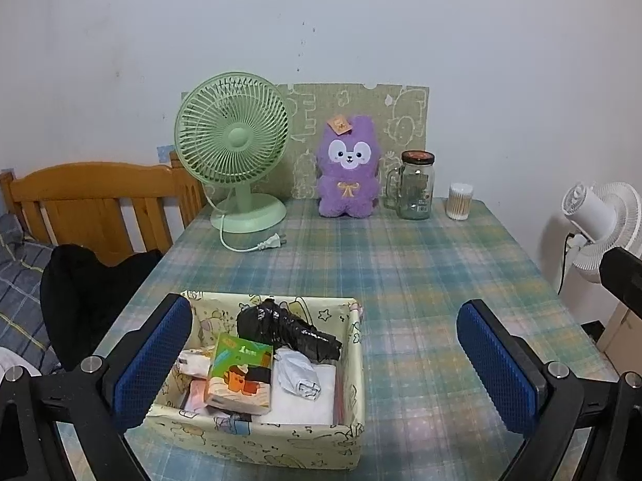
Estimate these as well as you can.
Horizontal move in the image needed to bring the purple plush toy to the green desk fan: left.
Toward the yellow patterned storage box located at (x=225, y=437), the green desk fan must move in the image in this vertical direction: down.
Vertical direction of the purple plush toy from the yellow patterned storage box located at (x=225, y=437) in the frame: up
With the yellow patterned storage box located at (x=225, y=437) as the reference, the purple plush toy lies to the right in the picture.
